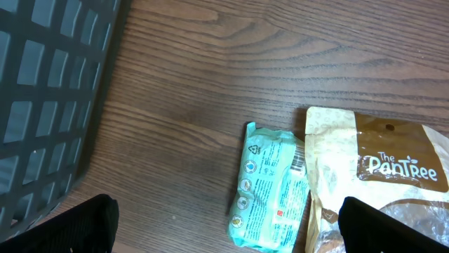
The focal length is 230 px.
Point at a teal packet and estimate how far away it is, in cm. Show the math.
Location: (269, 204)
Opposite edges: (238, 183), (306, 196)
Apparent size = sqrt((306 - 238)**2 + (196 - 183)**2) = 69 px
Actual size ~ 7.0 cm
Distance from the camera = focal length * actual size / apparent size = 230 * 7.0 / 69 = 23.3 cm
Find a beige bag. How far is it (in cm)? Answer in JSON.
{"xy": [377, 158], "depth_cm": 19.8}
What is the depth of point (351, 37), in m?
0.235
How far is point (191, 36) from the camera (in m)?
0.245
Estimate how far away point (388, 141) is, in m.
0.199
